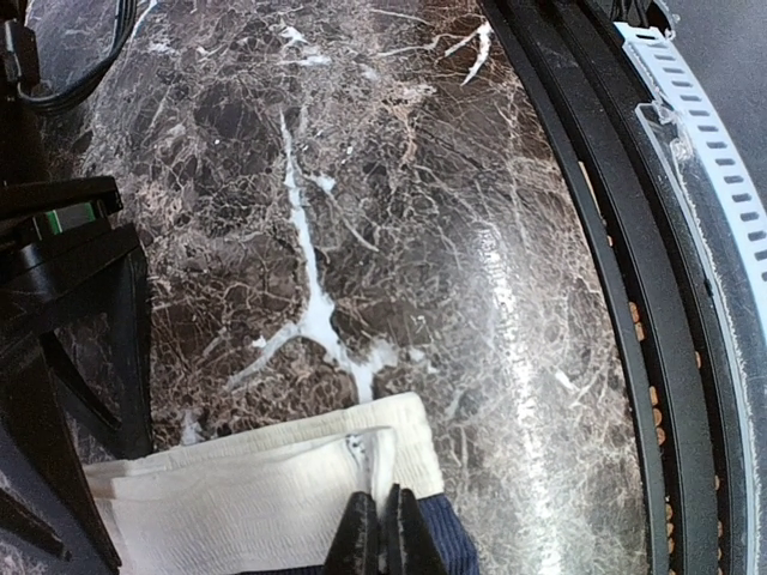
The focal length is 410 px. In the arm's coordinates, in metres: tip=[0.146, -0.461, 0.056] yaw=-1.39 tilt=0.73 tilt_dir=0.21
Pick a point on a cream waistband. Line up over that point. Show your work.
Cream waistband: at (240, 497)
Spot straight below the gripper: (385, 481)
Error right in the picture ≈ -0.042 m
Error up in the picture ≈ -0.002 m
Picture right, in the arm's axes = (cos(yaw), sin(yaw)) = (cos(-1.39), sin(-1.39)) = (0.180, -0.984)
Picture up, in the arm's axes = (-sin(yaw), cos(yaw)) = (0.984, 0.180)
Move = error right * picture right + error up * picture up = -0.042 * (0.180, -0.984) + (-0.002) * (0.984, 0.180) = (-0.010, 0.041) m
New position = tip + move = (0.146, -0.461) + (-0.010, 0.041) = (0.136, -0.420) m
Distance to move = sqrt((-0.010)^2 + 0.041^2) = 0.042 m
Already lined up (within 0.02 m)? 0.042 >= 0.02, so no
